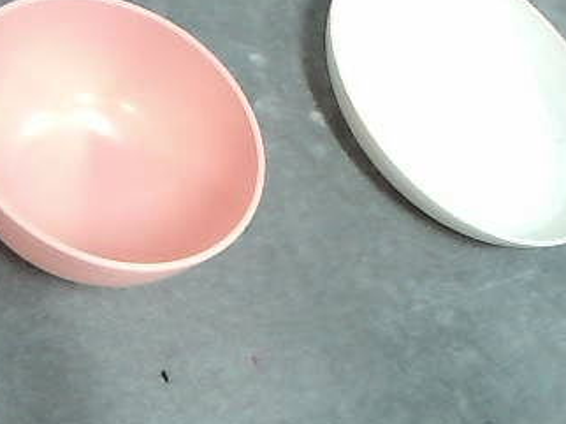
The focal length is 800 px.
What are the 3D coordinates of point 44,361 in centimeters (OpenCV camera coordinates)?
(-9.0, 5.7, 29.5)

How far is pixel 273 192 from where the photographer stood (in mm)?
394

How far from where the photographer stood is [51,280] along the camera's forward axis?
12.39 inches

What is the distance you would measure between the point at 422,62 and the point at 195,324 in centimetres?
24.2

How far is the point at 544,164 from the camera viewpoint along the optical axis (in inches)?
19.65

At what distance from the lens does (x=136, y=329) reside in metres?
0.32

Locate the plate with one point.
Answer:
(470,94)

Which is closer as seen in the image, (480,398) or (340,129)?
(480,398)

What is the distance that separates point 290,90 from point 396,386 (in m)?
0.17

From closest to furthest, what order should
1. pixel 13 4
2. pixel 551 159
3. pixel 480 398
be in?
1. pixel 13 4
2. pixel 480 398
3. pixel 551 159

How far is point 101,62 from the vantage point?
339 millimetres

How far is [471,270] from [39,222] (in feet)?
0.76

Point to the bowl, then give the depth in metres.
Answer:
[106,138], 0.350 metres

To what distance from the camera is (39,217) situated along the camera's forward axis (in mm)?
318

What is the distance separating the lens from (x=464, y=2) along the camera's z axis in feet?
1.73

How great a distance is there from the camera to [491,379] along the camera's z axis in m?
0.40

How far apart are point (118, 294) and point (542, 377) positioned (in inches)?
9.11

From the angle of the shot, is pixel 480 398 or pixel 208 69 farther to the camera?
pixel 480 398

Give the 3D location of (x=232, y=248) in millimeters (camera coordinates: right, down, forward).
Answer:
(-23, 17, 365)
